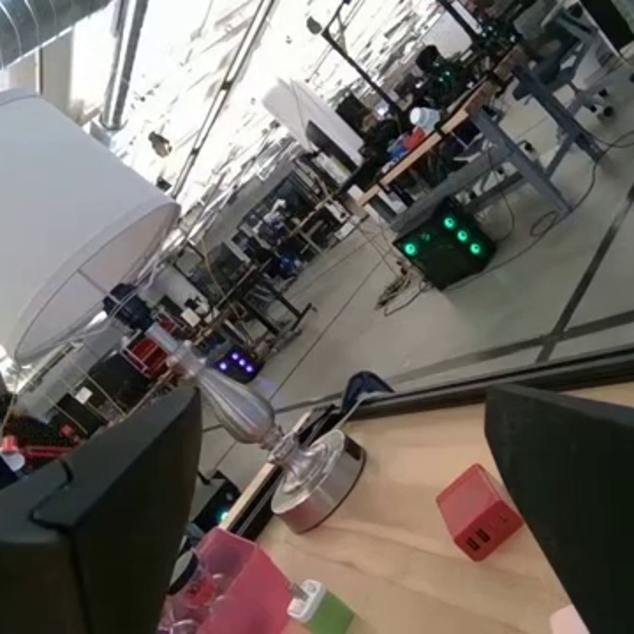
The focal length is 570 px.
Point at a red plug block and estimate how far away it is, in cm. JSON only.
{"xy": [478, 511], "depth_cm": 39.2}
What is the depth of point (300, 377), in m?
4.90
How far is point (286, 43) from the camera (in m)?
4.58
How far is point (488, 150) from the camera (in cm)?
313.6
